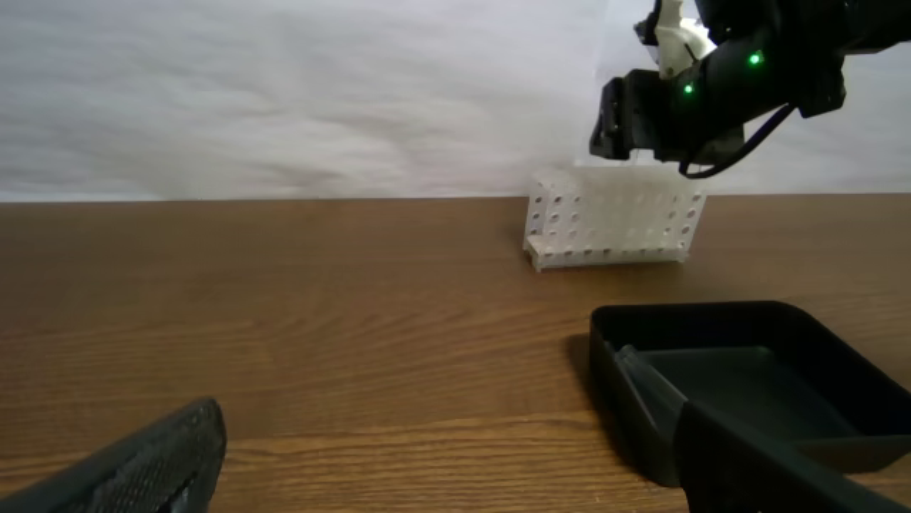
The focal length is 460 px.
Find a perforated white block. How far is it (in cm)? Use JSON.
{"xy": [614, 223], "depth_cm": 47.9}
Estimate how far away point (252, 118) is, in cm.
55.9
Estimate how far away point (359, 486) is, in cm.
26.8
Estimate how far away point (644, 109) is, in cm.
36.9
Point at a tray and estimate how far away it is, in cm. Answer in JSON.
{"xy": [740, 378], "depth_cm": 35.8}
